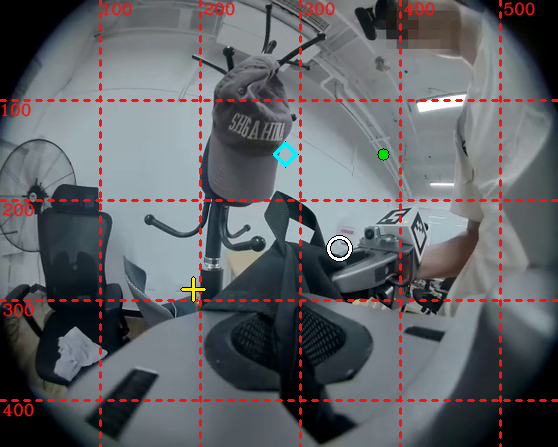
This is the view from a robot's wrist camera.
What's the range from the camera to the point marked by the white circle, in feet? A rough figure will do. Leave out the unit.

6

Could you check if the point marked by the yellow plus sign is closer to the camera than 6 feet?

yep

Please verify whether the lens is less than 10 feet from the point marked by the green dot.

yep

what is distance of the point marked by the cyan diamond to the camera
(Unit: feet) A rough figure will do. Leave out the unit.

4

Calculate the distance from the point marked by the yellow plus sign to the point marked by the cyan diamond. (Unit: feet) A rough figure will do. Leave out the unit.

6

